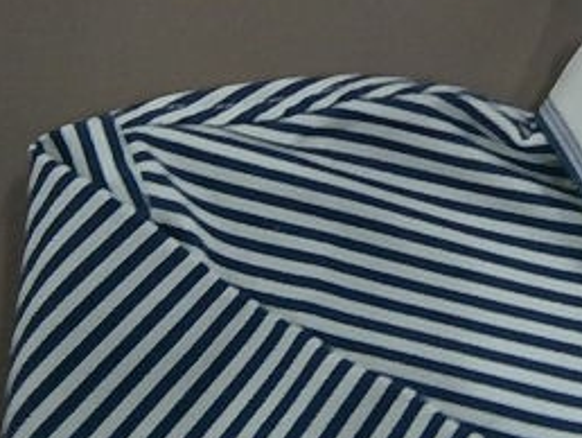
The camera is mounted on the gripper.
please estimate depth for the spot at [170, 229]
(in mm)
260 millimeters or so.

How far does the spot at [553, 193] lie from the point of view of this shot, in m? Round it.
Close to 0.27 meters.

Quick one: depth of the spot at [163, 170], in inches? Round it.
10 inches from the camera.

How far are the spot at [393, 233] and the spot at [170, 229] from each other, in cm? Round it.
Around 6 centimeters, point to point.

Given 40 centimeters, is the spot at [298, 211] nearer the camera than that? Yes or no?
Yes.

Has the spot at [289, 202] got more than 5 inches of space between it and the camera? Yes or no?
Yes.

